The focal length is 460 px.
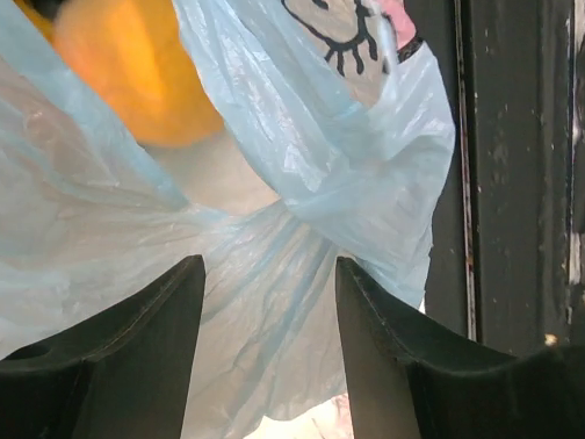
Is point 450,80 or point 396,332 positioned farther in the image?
point 450,80

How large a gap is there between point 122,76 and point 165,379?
11.0 cm

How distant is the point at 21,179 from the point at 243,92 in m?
0.11

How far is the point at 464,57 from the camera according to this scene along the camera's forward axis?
0.26 meters

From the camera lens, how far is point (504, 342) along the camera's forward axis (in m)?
0.31

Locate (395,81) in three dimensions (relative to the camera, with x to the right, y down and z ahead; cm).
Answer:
(3.2, -4.3, 14.1)

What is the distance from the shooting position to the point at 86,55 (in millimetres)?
161

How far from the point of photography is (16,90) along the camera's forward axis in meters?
0.17

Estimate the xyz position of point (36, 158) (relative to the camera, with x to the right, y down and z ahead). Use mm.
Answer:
(-102, -24, 178)

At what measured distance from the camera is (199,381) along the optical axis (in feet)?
0.57

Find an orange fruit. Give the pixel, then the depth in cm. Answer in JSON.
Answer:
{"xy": [134, 42], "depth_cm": 15.8}

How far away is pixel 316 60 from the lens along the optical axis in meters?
0.13

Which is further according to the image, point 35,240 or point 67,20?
point 35,240

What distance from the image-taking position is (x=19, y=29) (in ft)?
0.54

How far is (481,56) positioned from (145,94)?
193mm

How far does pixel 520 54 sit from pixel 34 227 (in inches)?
10.57

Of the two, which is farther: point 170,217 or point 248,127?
point 170,217

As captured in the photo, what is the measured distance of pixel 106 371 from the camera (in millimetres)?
70
